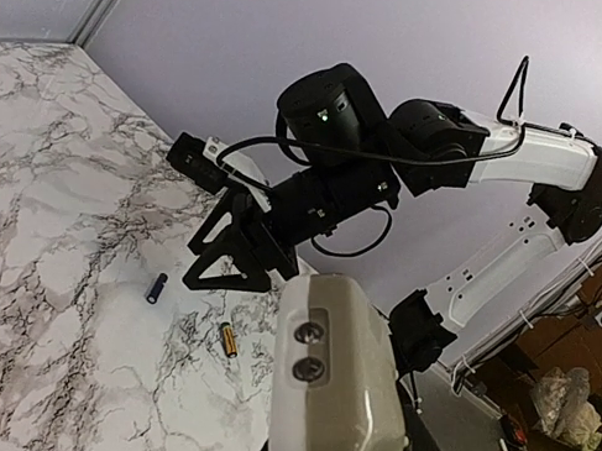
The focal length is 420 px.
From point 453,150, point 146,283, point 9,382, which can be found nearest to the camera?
point 9,382

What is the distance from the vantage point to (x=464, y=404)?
735 mm

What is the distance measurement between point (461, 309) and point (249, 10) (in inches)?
22.70

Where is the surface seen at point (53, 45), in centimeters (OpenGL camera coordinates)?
(-43.9, 30.4, -59.6)

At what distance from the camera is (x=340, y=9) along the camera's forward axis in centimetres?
61.8

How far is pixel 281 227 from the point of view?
0.359 m

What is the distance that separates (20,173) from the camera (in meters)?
0.376

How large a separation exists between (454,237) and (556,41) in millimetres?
401

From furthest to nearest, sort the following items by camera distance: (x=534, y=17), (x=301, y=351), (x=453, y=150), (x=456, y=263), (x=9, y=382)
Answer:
1. (x=456, y=263)
2. (x=534, y=17)
3. (x=453, y=150)
4. (x=9, y=382)
5. (x=301, y=351)

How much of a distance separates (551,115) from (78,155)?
2.411ft

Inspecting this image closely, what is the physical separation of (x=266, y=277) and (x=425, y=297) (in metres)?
0.268

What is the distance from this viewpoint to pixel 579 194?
15.88 inches

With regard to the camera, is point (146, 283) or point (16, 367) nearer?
point (16, 367)

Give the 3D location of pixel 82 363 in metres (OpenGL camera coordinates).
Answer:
(-0.179, -0.112, -0.296)

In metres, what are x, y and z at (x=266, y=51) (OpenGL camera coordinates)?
(-0.063, 0.292, -0.660)

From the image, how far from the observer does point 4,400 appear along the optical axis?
0.224 meters

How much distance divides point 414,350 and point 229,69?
537 millimetres

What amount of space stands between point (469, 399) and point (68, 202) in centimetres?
79.6

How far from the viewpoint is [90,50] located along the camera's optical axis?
706 mm

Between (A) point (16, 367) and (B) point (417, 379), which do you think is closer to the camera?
(A) point (16, 367)

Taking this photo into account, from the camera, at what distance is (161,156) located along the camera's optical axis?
0.628 m

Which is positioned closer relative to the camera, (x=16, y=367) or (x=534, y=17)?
(x=16, y=367)

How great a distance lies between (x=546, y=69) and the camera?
1.933ft
